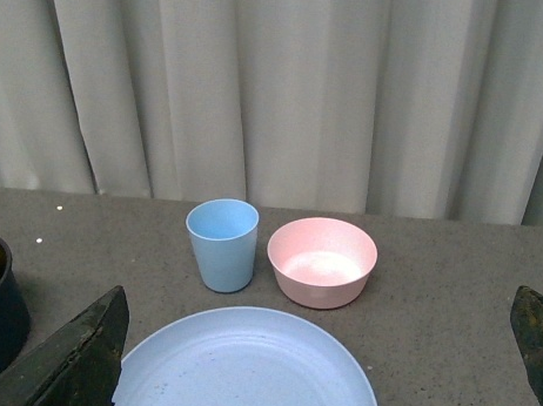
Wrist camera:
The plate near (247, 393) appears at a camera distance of 16in.
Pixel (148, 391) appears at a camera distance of 16in.
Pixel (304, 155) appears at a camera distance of 25in.
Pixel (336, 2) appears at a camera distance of 20in.
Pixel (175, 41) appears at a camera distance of 22in.
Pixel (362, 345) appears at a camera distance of 18in.
